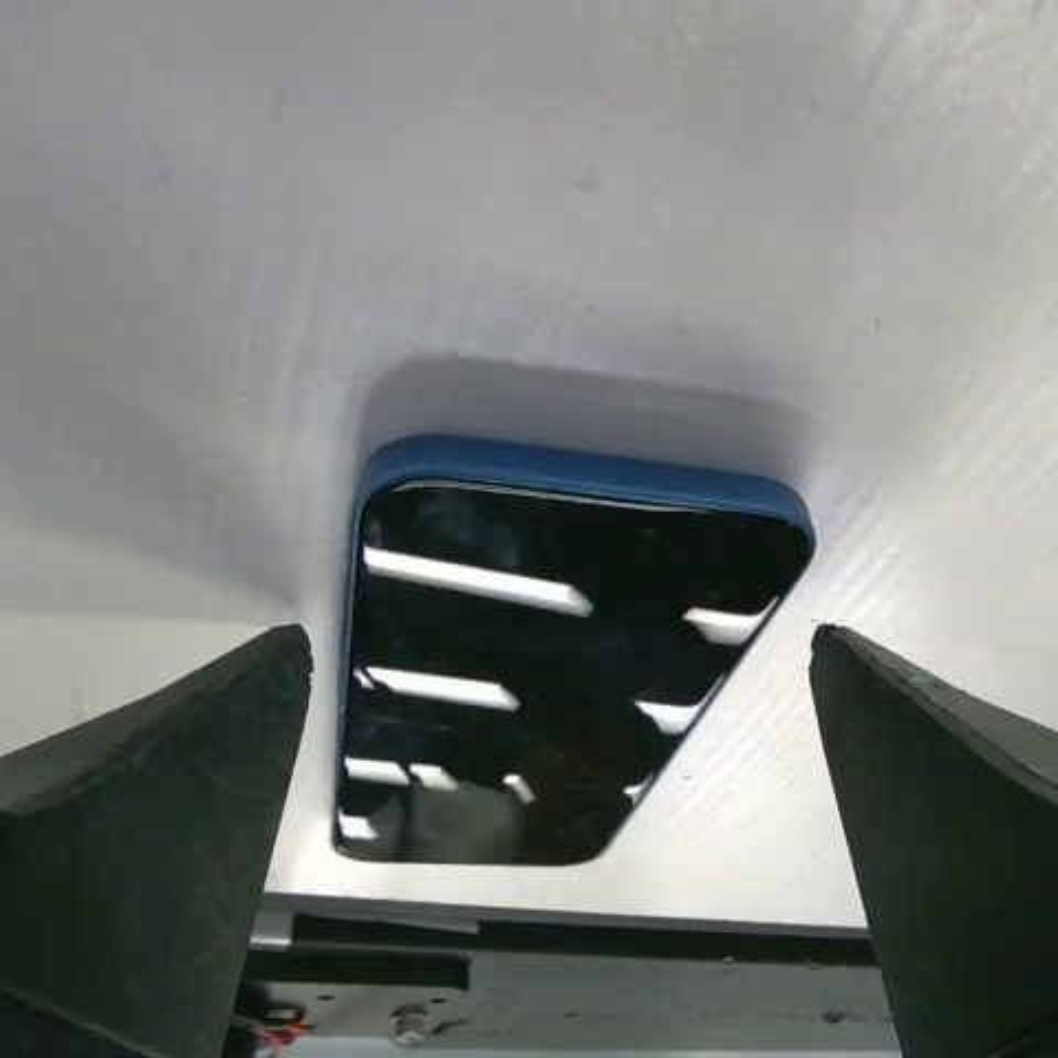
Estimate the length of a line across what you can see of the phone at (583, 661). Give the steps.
Physical size ~ 6.9 cm
Edges: (345, 643), (727, 672)
Size in pixels = sqrt((727 - 345)**2 + (672 - 643)**2) = 383 px
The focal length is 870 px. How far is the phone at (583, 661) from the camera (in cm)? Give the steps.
Depth = focal length * physical size / size in pixels = 870 * 6.9 / 383 = 15.7 cm
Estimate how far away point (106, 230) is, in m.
0.098
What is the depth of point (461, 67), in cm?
8.8
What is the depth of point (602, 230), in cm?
10.2
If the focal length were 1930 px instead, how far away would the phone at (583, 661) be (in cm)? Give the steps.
Depth = focal length * physical size / size in pixels = 1930 * 6.9 / 383 = 34.8 cm
